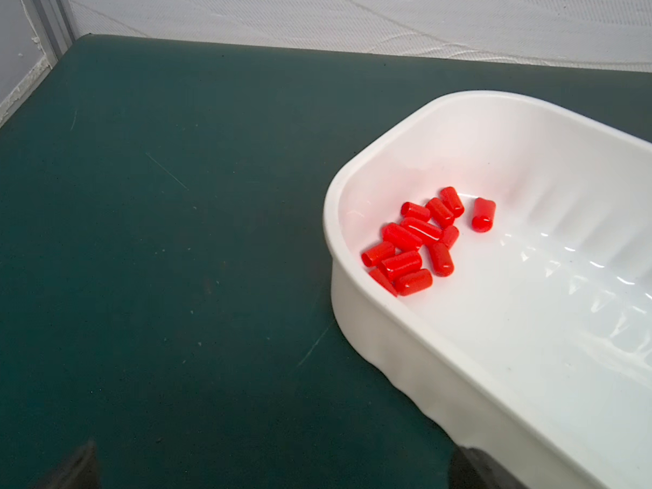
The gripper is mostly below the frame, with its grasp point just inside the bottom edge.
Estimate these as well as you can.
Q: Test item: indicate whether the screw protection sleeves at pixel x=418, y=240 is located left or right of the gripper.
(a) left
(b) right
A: (b)
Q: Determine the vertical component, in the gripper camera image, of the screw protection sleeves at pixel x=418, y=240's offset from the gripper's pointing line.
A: up 0.5 cm
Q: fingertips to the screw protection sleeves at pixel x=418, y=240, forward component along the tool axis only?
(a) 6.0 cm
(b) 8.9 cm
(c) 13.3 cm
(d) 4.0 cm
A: (c)
